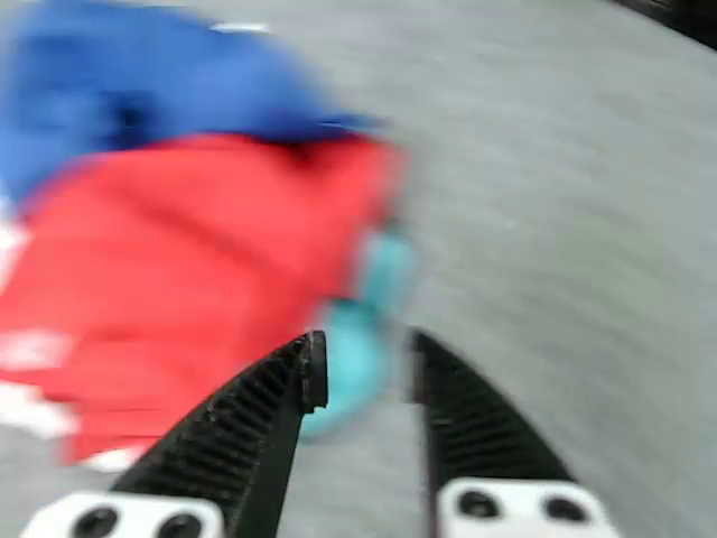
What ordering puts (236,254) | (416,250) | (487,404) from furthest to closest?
(416,250) → (236,254) → (487,404)

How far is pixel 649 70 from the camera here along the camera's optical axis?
33.8cm

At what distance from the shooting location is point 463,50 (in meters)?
0.334

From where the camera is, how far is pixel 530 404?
30.7 cm

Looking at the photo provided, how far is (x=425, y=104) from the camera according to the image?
329 millimetres

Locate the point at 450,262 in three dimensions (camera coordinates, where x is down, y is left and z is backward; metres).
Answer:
(0.000, -0.066, -0.315)

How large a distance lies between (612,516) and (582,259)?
0.500 ft

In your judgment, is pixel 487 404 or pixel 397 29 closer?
pixel 487 404

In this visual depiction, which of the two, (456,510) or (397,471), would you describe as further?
(397,471)

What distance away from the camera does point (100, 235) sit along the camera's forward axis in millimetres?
251

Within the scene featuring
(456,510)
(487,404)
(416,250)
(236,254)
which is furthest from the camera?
(416,250)

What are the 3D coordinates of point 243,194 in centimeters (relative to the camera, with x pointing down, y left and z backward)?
(-3.4, 5.0, -25.5)

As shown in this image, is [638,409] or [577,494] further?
[638,409]

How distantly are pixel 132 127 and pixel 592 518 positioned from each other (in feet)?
0.845

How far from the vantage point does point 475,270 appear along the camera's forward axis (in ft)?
1.034

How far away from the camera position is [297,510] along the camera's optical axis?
0.964ft

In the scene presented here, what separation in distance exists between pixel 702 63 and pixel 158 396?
15.52 inches

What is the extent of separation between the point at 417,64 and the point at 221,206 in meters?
0.167

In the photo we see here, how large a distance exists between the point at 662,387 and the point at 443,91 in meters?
0.228

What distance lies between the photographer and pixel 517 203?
0.323 meters

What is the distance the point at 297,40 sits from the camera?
0.330m

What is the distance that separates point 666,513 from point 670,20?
1.027 feet

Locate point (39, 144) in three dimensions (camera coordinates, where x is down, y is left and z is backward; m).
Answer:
(-0.059, 0.151, -0.254)
